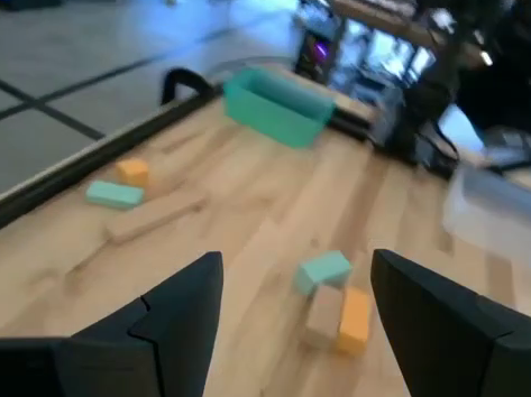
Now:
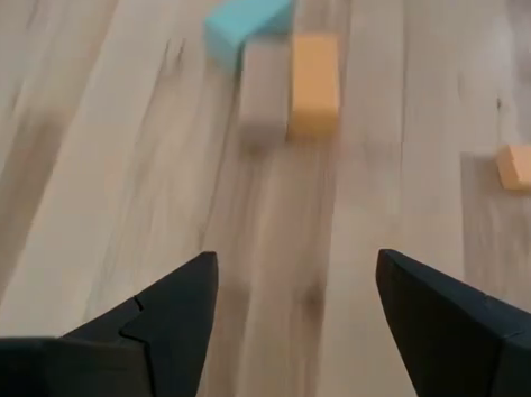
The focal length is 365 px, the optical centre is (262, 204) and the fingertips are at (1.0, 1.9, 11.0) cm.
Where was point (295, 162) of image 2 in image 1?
[333, 365]
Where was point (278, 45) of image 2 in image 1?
[337, 291]
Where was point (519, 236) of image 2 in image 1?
out of view
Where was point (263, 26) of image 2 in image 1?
[330, 278]
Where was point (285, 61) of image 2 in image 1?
[340, 301]
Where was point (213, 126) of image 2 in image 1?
[287, 325]
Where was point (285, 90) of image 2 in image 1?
[337, 317]
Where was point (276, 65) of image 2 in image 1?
[334, 302]
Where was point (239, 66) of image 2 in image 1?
[311, 296]
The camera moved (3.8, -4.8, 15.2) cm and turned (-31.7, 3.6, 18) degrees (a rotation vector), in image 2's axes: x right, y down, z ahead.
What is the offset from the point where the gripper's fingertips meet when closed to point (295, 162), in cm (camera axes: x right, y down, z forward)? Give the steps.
Match in image 1: (333, 365)
Lens distortion: small, but the parallax is too slight for a reliable depth
Depth by eye ≈ 24.0 cm
Right of the camera = (x - centre x) · depth / focal length = (295 - 262) · 24.0 / 365 = 2.2 cm
Down from the camera = (y - centre y) · depth / focal length = (162 - 204) · 24.0 / 365 = -2.8 cm
Offset = (right, down, depth) - fingertips = (2.2, -2.8, 24.0) - (1.0, 1.9, 11.0) = (1.2, -4.7, 13.0) cm
Would closing now pinch that exact spot? no
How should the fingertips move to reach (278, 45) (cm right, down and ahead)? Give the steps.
Match in image 1: (337, 291)
Lens distortion: small
Without the rotation = (337, 291) rotated by (31.7, -3.6, -18) degrees = (307, 62)
Disparity in x = 307 - 278 = 29 px
Pixels from centre = 307 - 262 = 45 px
Depth = (focal length · move right - pixels from centre · move ahead) / disparity = (365 · 3.8 - 45 · 15.2) / 29 = (1387 - 684) / 29 = 703 / 29 = 24.2 cm
Right of the camera = (x - centre x) · depth / focal length = (278 - 262) · 24.2 / 365 = 1.1 cm
Down from the camera = (y - centre y) · depth / focal length = (45 - 204) · 24.2 / 365 = -10.5 cm
Offset = (right, down, depth) - fingertips = (1.1, -10.5, 24.2) - (1.0, 1.9, 11.0) = (0.1, -12.4, 13.2) cm
Would closing now pinch that exact spot? no
